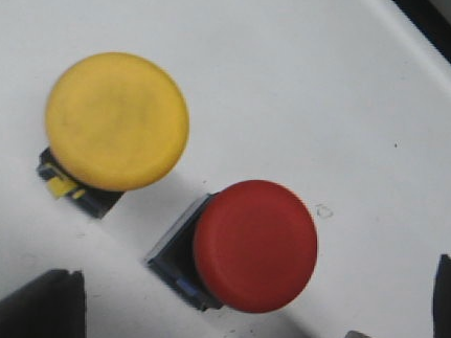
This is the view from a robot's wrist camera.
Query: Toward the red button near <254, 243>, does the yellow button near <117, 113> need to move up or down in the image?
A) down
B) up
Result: A
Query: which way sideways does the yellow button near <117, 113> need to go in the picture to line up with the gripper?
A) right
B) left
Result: A
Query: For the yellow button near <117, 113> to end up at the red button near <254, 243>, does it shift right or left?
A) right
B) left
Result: A
